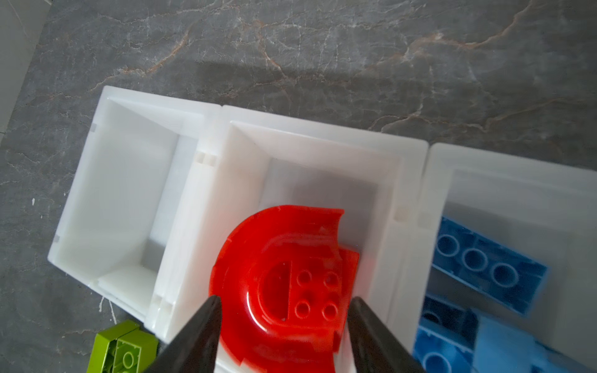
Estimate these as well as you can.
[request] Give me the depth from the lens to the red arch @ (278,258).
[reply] roughly 128 millimetres
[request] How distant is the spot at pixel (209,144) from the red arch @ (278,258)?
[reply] roughly 80 millimetres
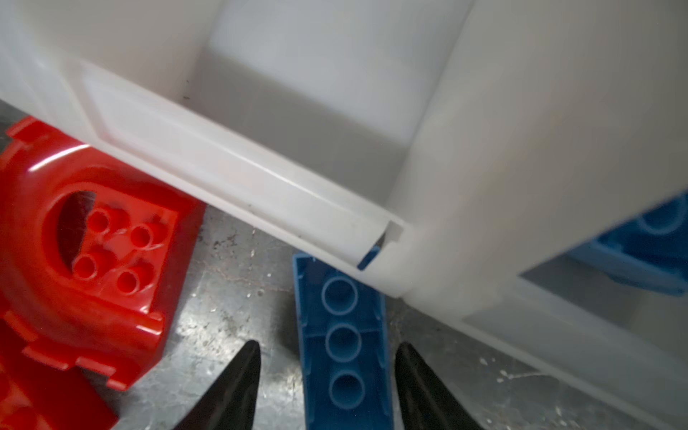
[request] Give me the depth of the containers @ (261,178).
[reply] roughly 66 millimetres
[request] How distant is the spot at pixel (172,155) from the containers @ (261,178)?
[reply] roughly 28 millimetres
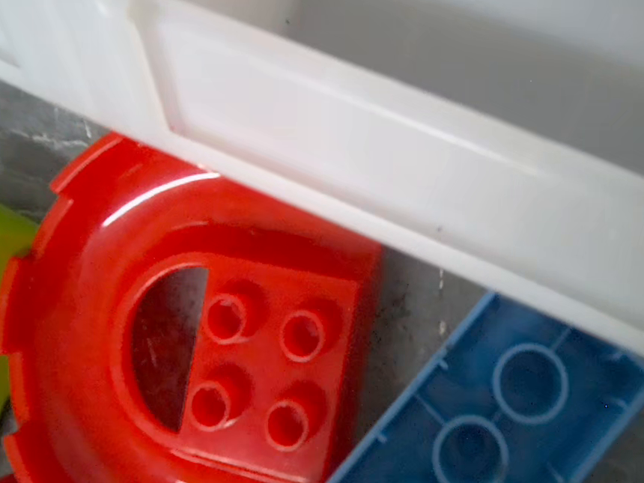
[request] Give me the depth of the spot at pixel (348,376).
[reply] roughly 105 millimetres
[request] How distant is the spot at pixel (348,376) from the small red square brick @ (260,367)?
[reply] roughly 17 millimetres
